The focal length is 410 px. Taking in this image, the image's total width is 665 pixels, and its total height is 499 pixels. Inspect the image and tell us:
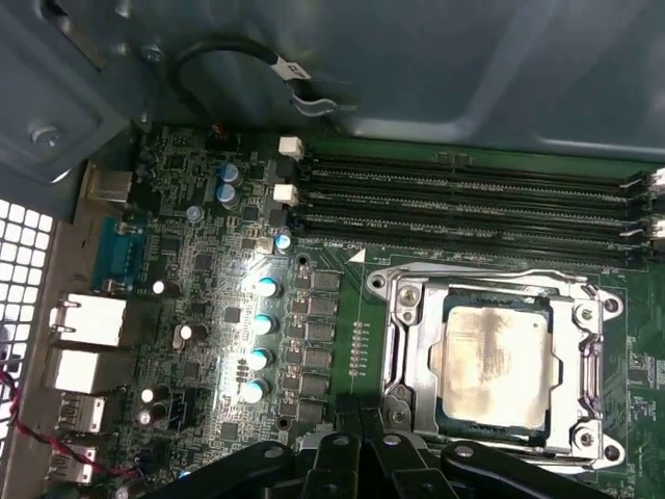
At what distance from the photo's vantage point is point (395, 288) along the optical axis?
0.166m

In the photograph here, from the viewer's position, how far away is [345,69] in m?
0.143

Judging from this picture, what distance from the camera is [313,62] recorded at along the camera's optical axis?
0.142 metres

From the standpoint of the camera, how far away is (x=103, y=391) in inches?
6.08

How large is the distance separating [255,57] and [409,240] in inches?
3.58

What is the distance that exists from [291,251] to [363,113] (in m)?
0.065

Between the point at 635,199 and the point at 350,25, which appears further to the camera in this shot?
the point at 635,199

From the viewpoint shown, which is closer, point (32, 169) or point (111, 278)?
point (32, 169)

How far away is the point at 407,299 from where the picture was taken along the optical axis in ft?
0.540

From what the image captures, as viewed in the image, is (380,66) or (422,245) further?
(422,245)

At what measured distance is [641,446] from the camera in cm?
15.6

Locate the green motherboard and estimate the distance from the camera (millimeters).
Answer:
[239,208], 180 millimeters

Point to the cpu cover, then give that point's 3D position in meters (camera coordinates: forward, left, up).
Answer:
[407,359], at (0.161, -0.030, -0.041)

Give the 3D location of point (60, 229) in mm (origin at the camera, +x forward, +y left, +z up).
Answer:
(147, 97, 9)

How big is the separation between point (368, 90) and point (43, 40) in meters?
0.101

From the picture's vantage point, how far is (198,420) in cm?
16.6

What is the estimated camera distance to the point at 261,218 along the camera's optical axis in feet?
0.586

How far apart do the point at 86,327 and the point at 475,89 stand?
16.1cm

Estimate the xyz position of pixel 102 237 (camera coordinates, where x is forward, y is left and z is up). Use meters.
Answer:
(0.168, 0.093, 0.007)
